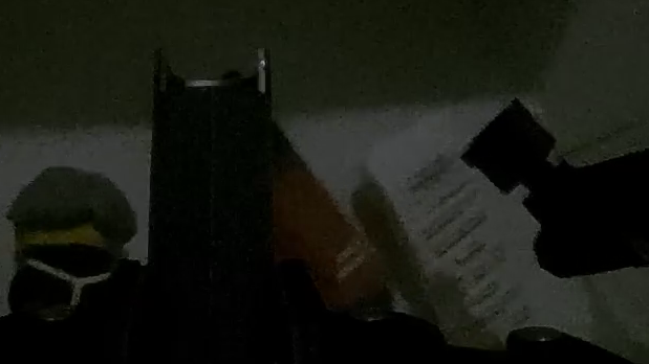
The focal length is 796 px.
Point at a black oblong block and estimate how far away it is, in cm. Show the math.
Location: (213, 186)
Edge pixels: (148, 259), (276, 260)
Size in pixels = √((276 - 148)² + (260 - 259)²) = 128 px
Physical size ≈ 2.3 cm
Depth = focal length × physical size / size in pixels = 796 × 2.3 / 128 = 14.3 cm
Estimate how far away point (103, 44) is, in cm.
29.1
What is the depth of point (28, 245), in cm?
23.8
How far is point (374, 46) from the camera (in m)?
0.336
